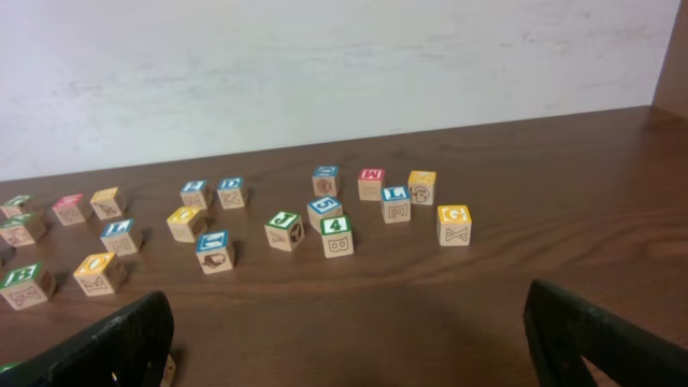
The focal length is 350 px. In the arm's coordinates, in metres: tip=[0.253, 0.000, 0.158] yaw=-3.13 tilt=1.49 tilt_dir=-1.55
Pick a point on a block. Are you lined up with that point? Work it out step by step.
Block: pixel (455, 221)
Spot straight below the gripper: below the picture
Error right in the picture ≈ 0.097 m
Error up in the picture ≈ 0.221 m
Picture right, in the arm's axes = (cos(yaw), sin(yaw)) = (cos(-3.13), sin(-3.13)) = (-1.000, -0.012)
Picture up, in the arm's axes = (-sin(yaw), cos(yaw)) = (0.012, -1.000)
Move = error right × picture right + error up × picture up = 0.097 × (-1.000, -0.012) + 0.221 × (0.012, -1.000) = (-0.094, -0.222) m
New position = tip + move = (0.253, 0.000) + (-0.094, -0.222) = (0.159, -0.222) m
Length of the move = √((-0.094)² + (-0.222)²) = 0.241 m
Lined up (within 0.02 m)? 0.241 ≥ 0.02, so no
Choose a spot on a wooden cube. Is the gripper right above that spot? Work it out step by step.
Wooden cube: pixel (27, 286)
Spot straight below the gripper: below the picture
Error right in the picture ≈ -0.327 m
Error up in the picture ≈ 0.181 m
Picture right, in the arm's axes = (cos(yaw), sin(yaw)) = (cos(-3.13), sin(-3.13)) = (-1.000, -0.012)
Picture up, in the arm's axes = (-sin(yaw), cos(yaw)) = (0.012, -1.000)
Move = error right × picture right + error up × picture up = -0.327 × (-1.000, -0.012) + 0.181 × (0.012, -1.000) = (0.329, -0.177) m
New position = tip + move = (0.253, 0.000) + (0.329, -0.177) = (0.582, -0.177) m
Length of the move = √(0.329² + (-0.177)²) = 0.374 m
Lined up (within 0.02 m)? 0.374 ≥ 0.02, so no
